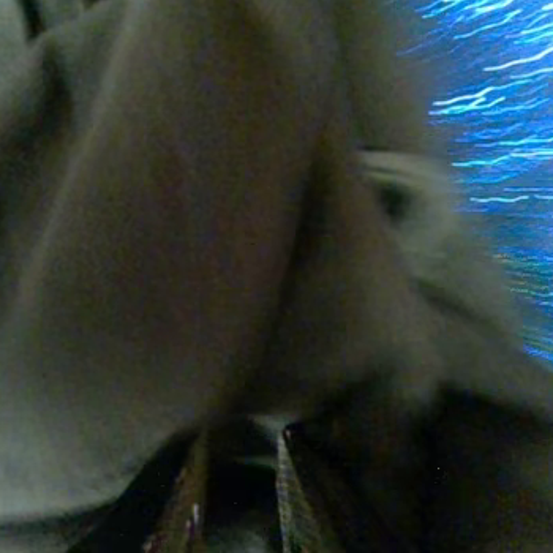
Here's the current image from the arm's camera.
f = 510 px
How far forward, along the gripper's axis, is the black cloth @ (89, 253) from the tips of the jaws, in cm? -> 2.9
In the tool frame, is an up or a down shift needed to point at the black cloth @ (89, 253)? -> up
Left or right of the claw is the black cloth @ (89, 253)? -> left
